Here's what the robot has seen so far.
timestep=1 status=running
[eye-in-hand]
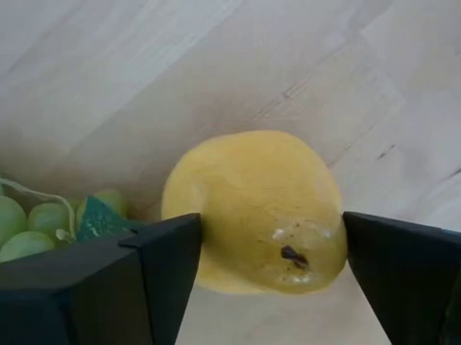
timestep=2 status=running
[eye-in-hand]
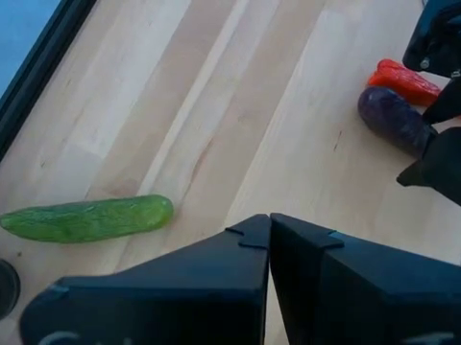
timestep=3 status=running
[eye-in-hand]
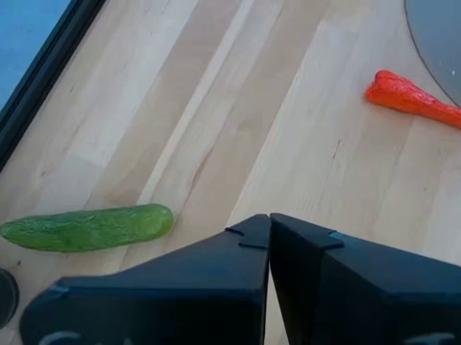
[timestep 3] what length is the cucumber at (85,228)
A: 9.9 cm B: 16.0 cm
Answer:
B: 16.0 cm
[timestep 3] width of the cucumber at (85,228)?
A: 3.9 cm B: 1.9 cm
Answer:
A: 3.9 cm
